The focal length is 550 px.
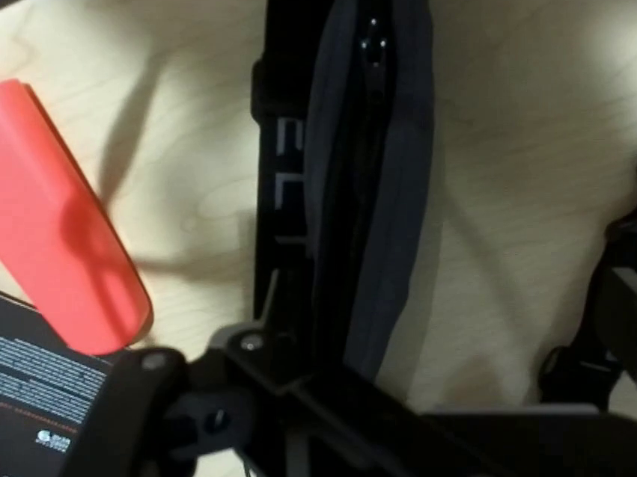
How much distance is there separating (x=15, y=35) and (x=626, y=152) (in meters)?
0.235

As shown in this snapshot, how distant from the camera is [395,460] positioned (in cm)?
7.5

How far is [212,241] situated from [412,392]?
0.112 m

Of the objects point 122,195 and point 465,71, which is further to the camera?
point 122,195

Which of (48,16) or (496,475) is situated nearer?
(496,475)

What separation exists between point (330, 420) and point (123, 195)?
0.551ft

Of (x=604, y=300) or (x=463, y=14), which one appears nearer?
(x=604, y=300)

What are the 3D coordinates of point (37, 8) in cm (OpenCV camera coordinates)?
(-10.1, -8.3, 20.4)

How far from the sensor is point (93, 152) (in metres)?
0.221

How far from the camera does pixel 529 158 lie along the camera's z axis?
0.212 m

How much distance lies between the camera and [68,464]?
0.281ft

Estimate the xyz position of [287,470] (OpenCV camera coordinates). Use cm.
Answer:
(-0.5, 4.2, 10.0)

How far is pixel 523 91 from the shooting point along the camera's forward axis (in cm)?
20.3

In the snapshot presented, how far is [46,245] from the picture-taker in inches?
8.47

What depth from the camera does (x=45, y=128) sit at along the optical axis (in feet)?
0.689

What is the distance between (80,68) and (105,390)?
5.91 inches

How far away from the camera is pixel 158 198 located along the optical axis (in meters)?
0.226
